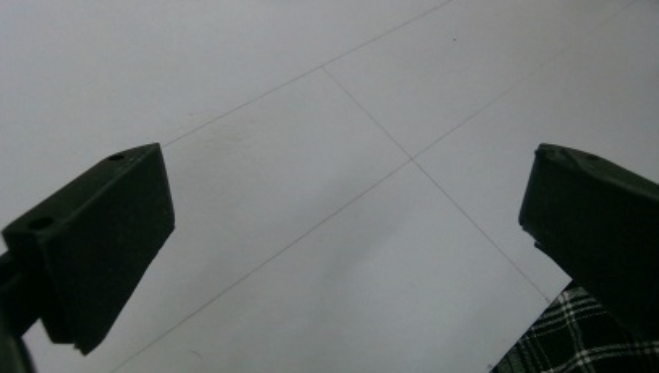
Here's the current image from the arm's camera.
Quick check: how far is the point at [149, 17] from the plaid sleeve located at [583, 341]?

Roughly 0.336 metres

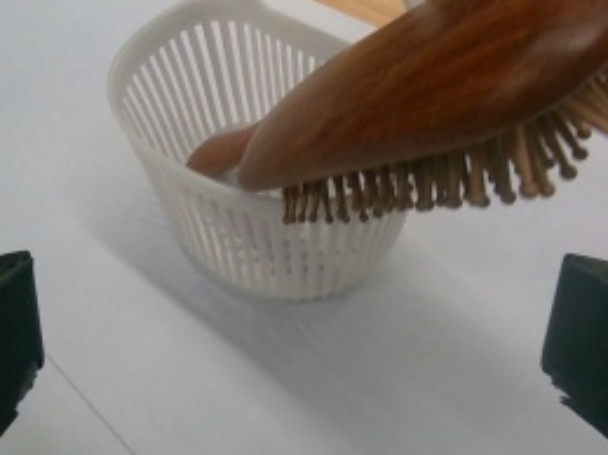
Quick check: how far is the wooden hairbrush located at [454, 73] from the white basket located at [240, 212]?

Roughly 0.107 metres

